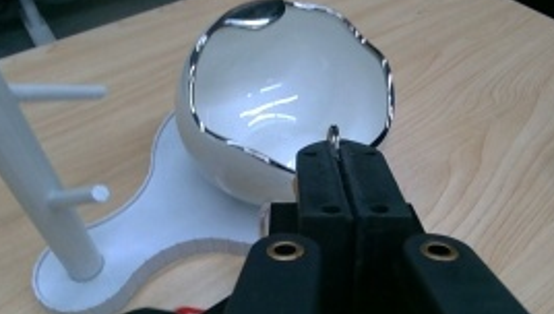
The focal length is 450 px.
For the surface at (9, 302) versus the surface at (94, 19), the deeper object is the surface at (94, 19).
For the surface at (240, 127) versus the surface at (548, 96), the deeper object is the surface at (548, 96).
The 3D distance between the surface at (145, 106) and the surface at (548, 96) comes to 36 cm.
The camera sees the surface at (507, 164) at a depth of 35 cm.
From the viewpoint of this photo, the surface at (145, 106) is 38 cm away.
